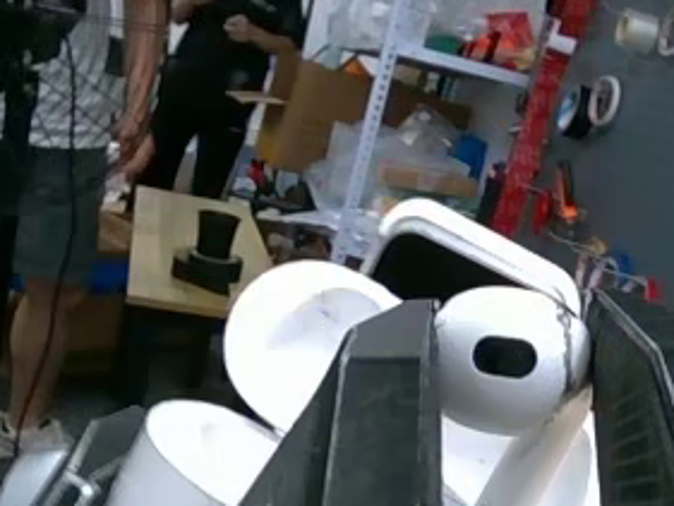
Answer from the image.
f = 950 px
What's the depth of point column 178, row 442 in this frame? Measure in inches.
7.4
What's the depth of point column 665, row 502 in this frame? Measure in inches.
2.6
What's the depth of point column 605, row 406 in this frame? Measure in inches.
3.6
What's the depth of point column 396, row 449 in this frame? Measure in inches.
2.7
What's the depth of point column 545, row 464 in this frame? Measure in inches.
4.6
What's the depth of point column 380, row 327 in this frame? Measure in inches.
3.6
